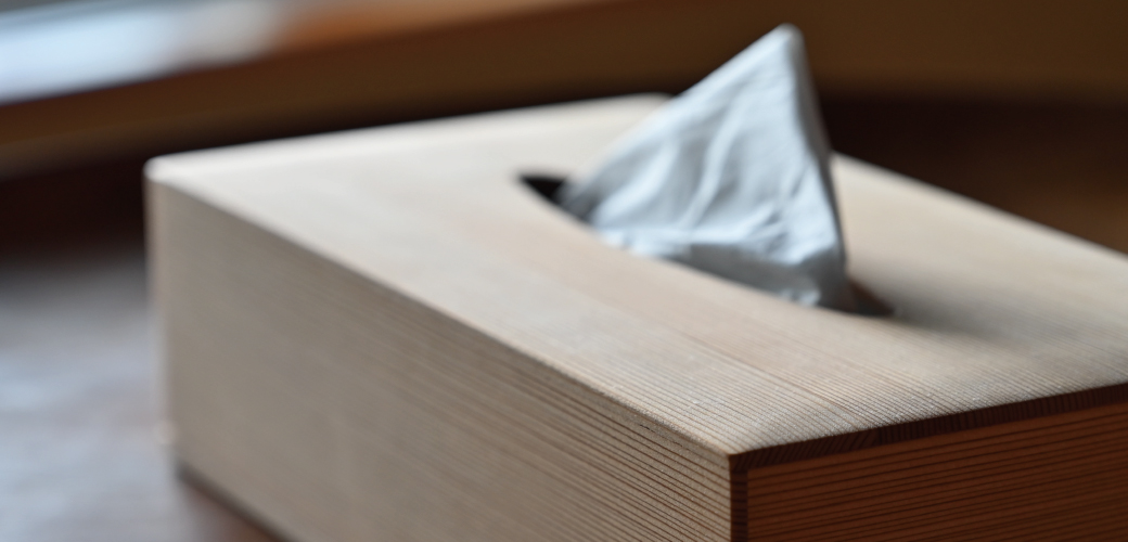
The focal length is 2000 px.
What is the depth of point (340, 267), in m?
0.54
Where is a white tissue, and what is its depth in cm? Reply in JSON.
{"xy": [729, 180], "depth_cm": 57.0}
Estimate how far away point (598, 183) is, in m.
0.61
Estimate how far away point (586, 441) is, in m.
0.47
